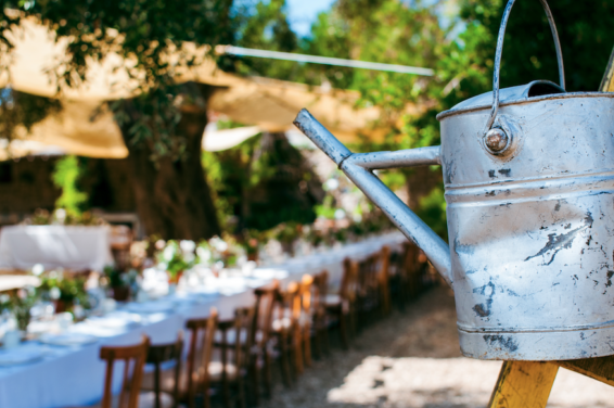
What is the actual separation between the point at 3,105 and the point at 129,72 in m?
4.23

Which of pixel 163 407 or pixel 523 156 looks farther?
pixel 163 407

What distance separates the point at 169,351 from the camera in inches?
135

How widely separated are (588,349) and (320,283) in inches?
194

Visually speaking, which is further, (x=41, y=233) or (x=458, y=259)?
(x=41, y=233)

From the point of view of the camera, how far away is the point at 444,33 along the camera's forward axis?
727 centimetres

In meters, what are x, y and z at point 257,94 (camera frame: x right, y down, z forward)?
(-0.55, -1.23, 7.04)

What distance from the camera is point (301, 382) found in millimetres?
5267

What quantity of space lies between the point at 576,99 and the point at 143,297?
4249 millimetres

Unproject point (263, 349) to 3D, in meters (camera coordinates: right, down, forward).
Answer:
(-0.35, 1.16, 4.90)

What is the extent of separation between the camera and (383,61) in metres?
9.37

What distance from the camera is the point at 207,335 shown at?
12.2ft

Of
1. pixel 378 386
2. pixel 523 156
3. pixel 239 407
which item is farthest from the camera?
pixel 378 386

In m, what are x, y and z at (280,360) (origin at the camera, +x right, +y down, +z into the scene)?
(-0.24, 1.43, 5.59)

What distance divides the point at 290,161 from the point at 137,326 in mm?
13890

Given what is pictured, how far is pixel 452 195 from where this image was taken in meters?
1.05

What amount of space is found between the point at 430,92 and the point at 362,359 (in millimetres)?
2571

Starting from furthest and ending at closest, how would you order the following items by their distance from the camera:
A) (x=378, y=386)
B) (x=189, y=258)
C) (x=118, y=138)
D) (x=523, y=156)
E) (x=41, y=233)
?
(x=41, y=233), (x=118, y=138), (x=189, y=258), (x=378, y=386), (x=523, y=156)

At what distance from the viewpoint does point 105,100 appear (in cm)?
634

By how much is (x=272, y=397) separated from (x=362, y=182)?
4.02 m

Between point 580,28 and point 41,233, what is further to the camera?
point 41,233

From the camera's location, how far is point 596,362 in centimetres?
104

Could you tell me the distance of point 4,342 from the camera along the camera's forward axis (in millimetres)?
3350
